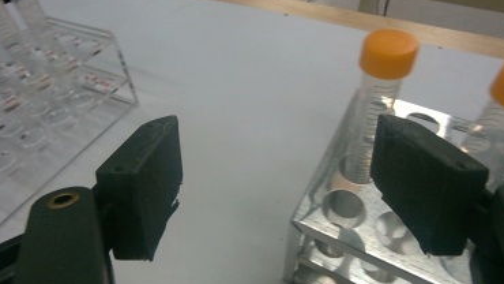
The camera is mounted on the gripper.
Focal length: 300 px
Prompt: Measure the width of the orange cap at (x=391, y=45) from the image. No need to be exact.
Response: 2 centimeters.

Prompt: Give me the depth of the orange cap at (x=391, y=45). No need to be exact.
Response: 11 centimeters.

